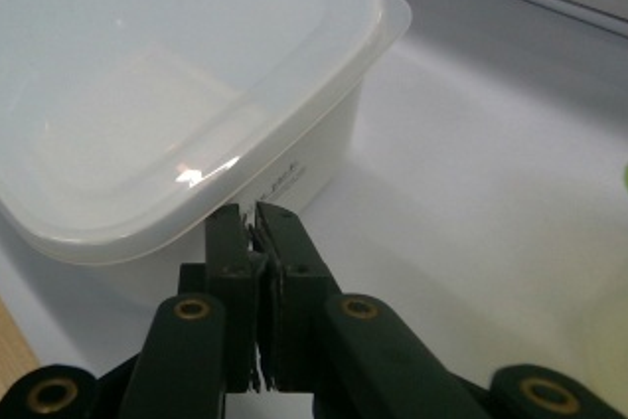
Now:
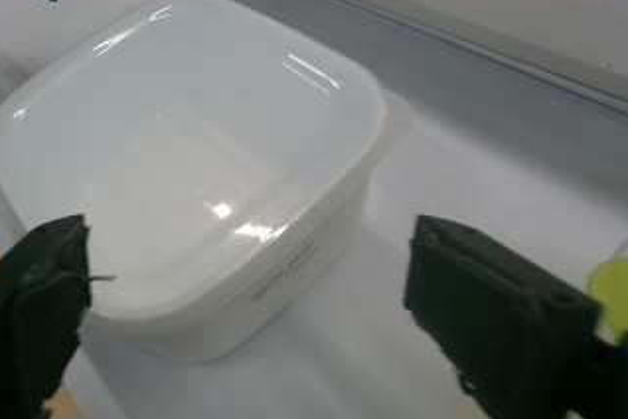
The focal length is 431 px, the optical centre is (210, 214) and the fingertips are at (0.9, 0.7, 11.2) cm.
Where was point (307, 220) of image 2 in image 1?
[280, 136]
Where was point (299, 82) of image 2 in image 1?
out of view
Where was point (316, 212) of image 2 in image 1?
[293, 126]
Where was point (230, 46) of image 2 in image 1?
out of view
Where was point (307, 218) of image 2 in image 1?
[280, 134]
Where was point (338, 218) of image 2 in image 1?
[319, 142]
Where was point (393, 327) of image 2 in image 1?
[386, 266]
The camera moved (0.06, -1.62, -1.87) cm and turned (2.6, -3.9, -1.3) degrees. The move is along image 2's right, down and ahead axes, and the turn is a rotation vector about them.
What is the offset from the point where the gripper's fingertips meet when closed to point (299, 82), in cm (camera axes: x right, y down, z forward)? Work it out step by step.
In image 1: out of view, so can't triangulate
Depth by eye ≈ 13.8 cm
Right of the camera = (x - centre x) · depth / focal length = (299 - 210) · 13.8 / 431 = 2.8 cm
Down from the camera = (y - centre y) · depth / focal length = (82 - 214) · 13.8 / 431 = -4.2 cm
From the fingertips = (right, down, depth) - fingertips = (2.8, -4.2, 13.8) - (0.9, 0.7, 11.2) = (1.9, -4.9, 2.6) cm
Would the fingertips close on that exact spot? no
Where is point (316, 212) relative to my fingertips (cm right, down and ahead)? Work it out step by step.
In image 1: (293, 126)
Lens distortion: small
Without the rotation = (293, 126) rotated by (-2.6, 3.9, 1.3) degrees = (325, 147)
Shift in y = 147 - 212 = -65 px
Pixels from centre = 147 - 214 = -67 px
Depth = (focal length · move down - pixels from centre · move ahead) / shift = (431 · (-1.62) - (-67) · (-1.87)) / (-65) = (-698.22 - 125.29) / (-65) = -823.51 / (-65) = 12.7 cm
Right of the camera = (x - centre x) · depth / focal length = (316 - 210) · 12.7 / 431 = 3.1 cm
Down from the camera = (y - centre y) · depth / focal length = (212 - 214) · 12.7 / 431 = -0.1 cm
From the fingertips = (right, down, depth) - fingertips = (3.1, -0.1, 12.7) - (0.9, 0.7, 11.2) = (2.2, -0.8, 1.5) cm
Would the fingertips close on that exact spot? no
